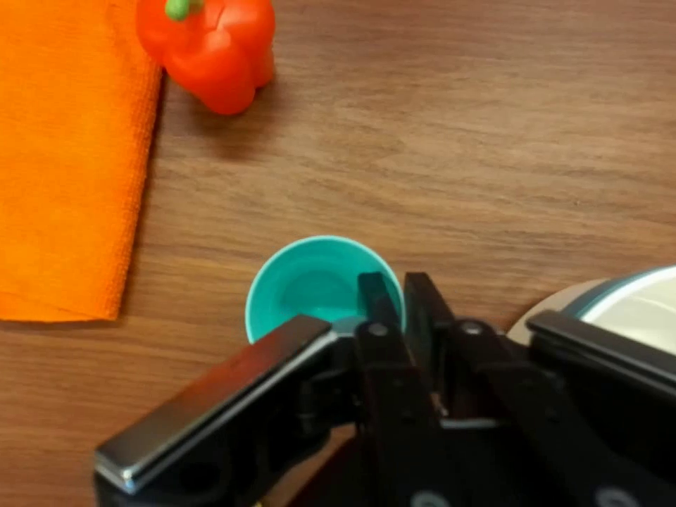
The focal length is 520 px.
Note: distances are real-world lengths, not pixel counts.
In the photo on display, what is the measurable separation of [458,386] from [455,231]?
0.413 feet

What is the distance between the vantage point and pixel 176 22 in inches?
6.88

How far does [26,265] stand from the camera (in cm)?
21.5

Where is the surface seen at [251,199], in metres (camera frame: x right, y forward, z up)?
(-0.040, 0.235, 0.025)

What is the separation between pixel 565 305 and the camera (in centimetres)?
20.5

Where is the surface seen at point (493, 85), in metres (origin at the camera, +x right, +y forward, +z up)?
(0.072, 0.245, 0.078)

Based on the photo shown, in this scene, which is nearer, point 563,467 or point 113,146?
point 563,467

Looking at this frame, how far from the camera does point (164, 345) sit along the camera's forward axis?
8.98 inches

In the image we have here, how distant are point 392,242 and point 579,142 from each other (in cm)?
9.8

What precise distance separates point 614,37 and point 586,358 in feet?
0.643

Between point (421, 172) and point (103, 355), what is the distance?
6.55 inches

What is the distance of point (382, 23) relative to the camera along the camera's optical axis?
244 mm

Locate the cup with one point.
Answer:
(297,282)

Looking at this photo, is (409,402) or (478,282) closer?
(409,402)

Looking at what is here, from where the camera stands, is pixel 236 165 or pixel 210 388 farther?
pixel 236 165

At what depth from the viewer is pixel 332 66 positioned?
0.793 feet

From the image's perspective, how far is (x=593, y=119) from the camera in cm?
24.6

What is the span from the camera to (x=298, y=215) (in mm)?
236
